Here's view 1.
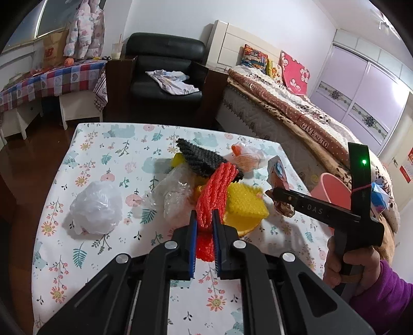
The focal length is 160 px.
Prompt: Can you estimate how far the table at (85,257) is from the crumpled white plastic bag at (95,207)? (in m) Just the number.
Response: 0.068

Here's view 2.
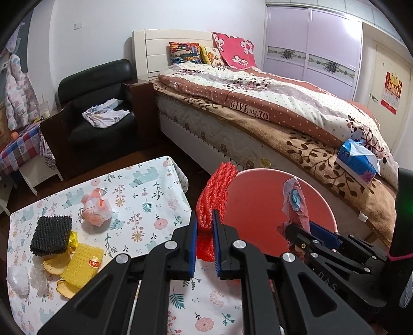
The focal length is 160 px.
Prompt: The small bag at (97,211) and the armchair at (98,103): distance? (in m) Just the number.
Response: 1.389

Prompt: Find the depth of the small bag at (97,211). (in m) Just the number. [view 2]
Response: 0.201

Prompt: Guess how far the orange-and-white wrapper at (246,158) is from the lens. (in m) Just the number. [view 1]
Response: 0.284

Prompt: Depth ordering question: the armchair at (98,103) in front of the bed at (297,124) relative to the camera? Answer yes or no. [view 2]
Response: no

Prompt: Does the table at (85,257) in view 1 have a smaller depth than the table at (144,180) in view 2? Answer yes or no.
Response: yes

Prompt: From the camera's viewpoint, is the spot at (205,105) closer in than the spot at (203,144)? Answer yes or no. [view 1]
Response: no

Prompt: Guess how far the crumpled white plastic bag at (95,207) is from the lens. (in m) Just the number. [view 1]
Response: 0.125

